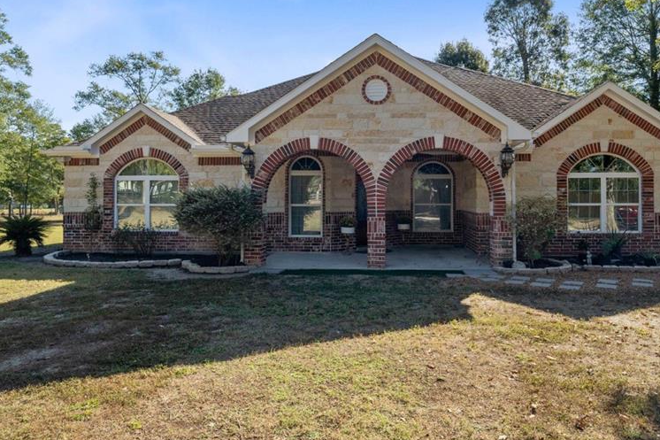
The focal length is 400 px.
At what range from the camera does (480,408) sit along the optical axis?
12.4ft

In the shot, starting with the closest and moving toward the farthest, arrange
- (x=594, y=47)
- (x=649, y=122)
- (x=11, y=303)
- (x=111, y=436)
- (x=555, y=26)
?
1. (x=111, y=436)
2. (x=11, y=303)
3. (x=649, y=122)
4. (x=594, y=47)
5. (x=555, y=26)

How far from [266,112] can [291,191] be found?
3338 mm

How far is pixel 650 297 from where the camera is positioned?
23.8 feet

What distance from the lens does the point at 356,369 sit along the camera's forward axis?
4668mm

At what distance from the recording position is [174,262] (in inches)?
444

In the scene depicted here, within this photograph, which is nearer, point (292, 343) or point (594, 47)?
point (292, 343)

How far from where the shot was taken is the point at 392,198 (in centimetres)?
1388

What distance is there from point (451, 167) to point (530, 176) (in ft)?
10.6

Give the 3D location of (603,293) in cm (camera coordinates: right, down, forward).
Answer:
(540, 144, 761)

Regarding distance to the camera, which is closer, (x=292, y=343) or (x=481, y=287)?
(x=292, y=343)

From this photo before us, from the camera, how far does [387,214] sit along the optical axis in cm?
1387

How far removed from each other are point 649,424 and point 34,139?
4499 cm

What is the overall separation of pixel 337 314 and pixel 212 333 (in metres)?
1.90

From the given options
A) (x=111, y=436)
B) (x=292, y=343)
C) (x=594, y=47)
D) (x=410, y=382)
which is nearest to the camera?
(x=111, y=436)

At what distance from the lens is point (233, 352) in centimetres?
529

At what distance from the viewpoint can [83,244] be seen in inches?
518

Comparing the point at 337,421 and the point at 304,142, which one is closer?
the point at 337,421

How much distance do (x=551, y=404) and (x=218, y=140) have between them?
10993mm

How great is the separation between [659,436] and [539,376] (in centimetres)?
120

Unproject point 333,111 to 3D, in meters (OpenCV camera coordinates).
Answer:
(0.11, -2.79, 10.23)

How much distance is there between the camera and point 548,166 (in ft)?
35.3

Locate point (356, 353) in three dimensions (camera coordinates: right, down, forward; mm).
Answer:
(345, 1638, 5127)
